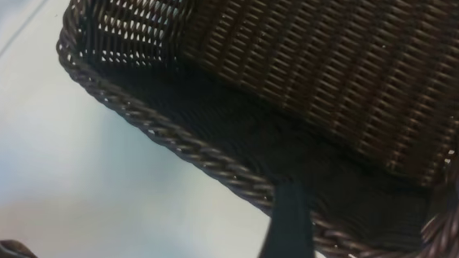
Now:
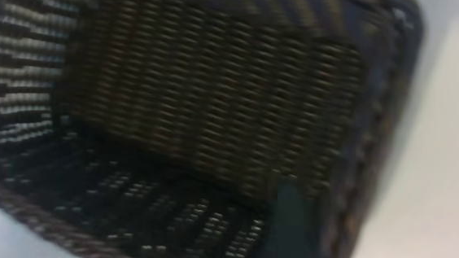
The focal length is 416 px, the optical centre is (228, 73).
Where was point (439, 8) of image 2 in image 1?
out of view
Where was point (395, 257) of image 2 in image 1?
out of view
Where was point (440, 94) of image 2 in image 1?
out of view
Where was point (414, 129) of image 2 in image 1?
out of view
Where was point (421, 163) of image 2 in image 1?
out of view
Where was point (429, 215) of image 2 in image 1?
out of view
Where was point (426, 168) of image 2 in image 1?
out of view
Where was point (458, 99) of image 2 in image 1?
out of view
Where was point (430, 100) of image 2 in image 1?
out of view
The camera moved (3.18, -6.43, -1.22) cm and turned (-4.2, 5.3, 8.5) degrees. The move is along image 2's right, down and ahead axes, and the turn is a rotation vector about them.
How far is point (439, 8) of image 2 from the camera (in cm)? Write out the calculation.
In image 1: out of view, so can't triangulate
Depth by eye ≈ 28.8 cm
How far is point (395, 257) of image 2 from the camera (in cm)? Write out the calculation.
In image 1: out of view, so can't triangulate
Depth by eye ≈ 28.7 cm
